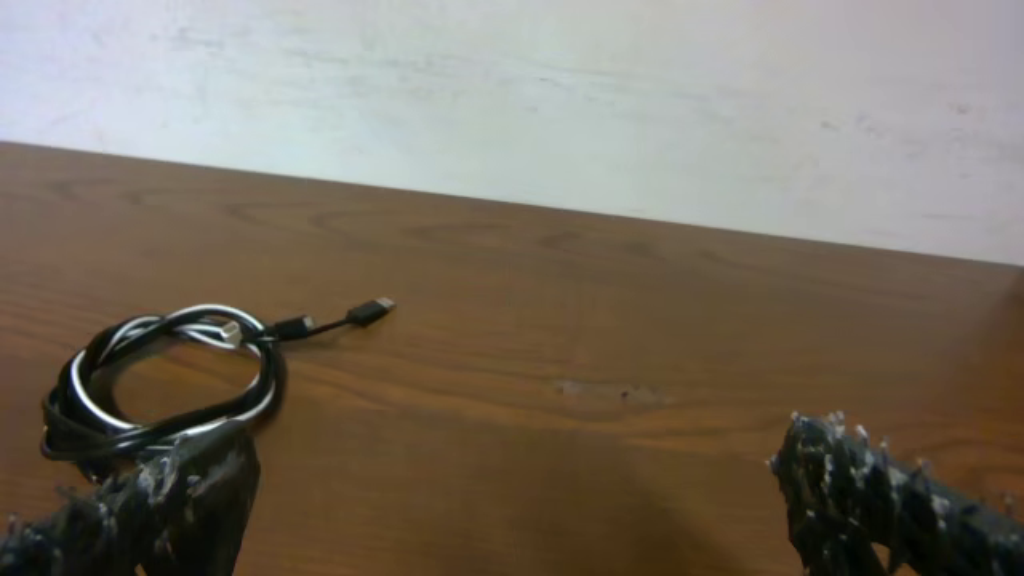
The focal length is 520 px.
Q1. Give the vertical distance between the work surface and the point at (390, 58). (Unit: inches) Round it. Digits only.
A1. 6

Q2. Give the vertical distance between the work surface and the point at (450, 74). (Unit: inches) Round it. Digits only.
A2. 5

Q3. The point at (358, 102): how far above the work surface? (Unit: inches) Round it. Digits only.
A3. 4

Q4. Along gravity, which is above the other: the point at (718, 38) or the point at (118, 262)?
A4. point at (718, 38)

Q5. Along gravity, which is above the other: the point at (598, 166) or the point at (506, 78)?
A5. point at (506, 78)

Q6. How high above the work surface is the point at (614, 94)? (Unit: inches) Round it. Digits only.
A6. 5

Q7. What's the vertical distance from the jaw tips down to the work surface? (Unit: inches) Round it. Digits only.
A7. 6

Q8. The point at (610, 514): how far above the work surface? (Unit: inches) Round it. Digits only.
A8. 0

